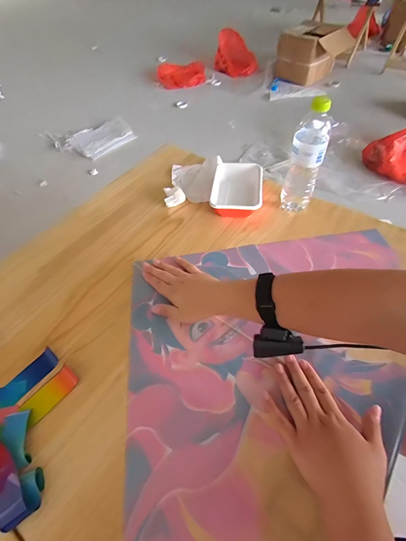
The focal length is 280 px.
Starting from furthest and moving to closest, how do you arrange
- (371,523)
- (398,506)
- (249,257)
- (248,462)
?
(398,506), (249,257), (248,462), (371,523)

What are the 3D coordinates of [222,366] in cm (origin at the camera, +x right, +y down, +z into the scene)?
(3.3, 15.8, 45.3)

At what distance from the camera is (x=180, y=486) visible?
0.364 meters

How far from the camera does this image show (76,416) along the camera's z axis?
1.391 feet

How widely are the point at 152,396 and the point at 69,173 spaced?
5.937 feet

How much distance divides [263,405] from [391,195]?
4.893 feet

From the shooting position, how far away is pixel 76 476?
1.266 feet

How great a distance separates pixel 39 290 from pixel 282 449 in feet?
1.598

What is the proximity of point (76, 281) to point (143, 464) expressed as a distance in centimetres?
33.8

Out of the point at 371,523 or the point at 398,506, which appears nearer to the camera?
the point at 371,523

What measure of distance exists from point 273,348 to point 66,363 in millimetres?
335

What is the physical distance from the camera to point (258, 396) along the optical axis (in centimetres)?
42.0

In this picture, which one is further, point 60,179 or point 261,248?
point 60,179

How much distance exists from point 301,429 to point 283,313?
0.158m

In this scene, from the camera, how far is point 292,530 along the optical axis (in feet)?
1.083

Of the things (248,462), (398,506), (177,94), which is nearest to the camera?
(248,462)

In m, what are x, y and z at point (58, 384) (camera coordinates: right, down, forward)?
(-0.231, 0.182, 0.441)

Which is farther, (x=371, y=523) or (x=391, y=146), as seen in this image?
(x=391, y=146)

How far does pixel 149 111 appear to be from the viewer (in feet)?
8.034

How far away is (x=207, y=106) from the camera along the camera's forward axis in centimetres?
239.0

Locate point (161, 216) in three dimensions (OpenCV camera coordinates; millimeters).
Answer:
(-104, -137, 693)

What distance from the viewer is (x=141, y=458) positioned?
0.380 metres

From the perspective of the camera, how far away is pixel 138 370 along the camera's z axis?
17.65 inches
